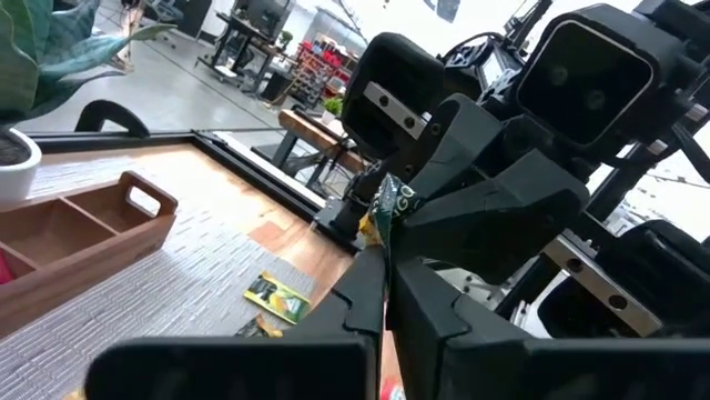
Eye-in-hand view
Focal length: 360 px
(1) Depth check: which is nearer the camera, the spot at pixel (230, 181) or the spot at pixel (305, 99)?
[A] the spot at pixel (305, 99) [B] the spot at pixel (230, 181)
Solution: B
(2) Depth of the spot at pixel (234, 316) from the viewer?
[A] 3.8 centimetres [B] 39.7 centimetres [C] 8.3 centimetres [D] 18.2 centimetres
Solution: B
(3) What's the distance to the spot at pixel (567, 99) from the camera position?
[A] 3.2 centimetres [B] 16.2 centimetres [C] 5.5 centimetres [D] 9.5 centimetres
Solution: B
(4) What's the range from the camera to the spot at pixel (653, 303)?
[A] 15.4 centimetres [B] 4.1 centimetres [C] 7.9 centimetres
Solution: A
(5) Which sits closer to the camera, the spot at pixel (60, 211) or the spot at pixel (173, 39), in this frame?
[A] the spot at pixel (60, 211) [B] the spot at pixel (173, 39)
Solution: A
